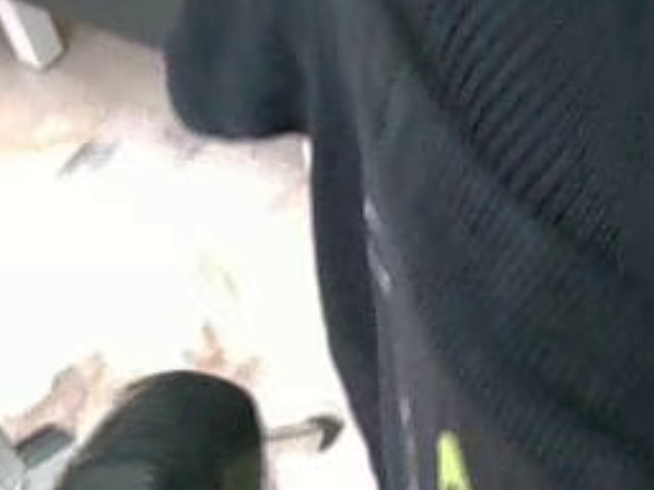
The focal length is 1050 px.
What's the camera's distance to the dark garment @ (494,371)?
68 millimetres

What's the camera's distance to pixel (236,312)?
989 millimetres

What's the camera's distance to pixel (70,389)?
951 millimetres

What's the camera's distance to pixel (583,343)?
66 millimetres

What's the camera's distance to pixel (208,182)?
1084 millimetres

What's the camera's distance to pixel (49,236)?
1057 millimetres

